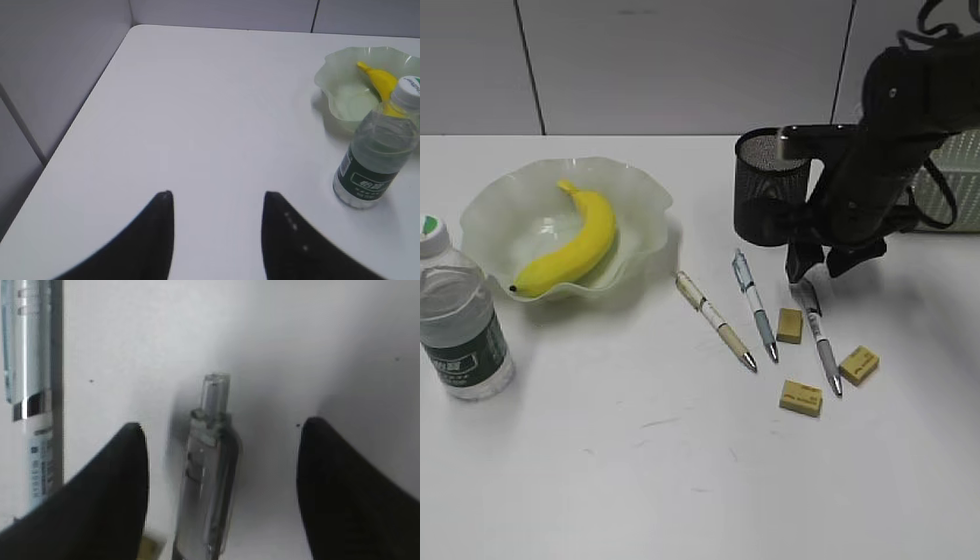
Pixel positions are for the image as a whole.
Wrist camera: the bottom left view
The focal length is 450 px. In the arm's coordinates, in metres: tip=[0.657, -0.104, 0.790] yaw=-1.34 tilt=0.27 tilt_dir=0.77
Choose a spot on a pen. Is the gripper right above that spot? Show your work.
Pen: pixel (204, 482)
Spot straight below the gripper: (224, 452)
Error right in the image ≈ -0.005 m
Error up in the image ≈ -0.008 m
Image right, in the arm's axes = (cos(yaw), sin(yaw)) = (cos(-1.34), sin(-1.34)) = (0.229, -0.973)
Image up, in the arm's axes = (-sin(yaw), cos(yaw)) = (0.973, 0.229)
Move = error right * image right + error up * image up = -0.005 * (0.229, -0.973) + (-0.008) * (0.973, 0.229) = (-0.009, 0.003) m
Target = tip + move = (0.657, -0.104) + (-0.009, 0.003) = (0.648, -0.101) m
Length of the move = sqrt((-0.009)^2 + 0.003^2) = 0.009 m
Lined up (within 0.02 m)? 0.009 < 0.02, so yes
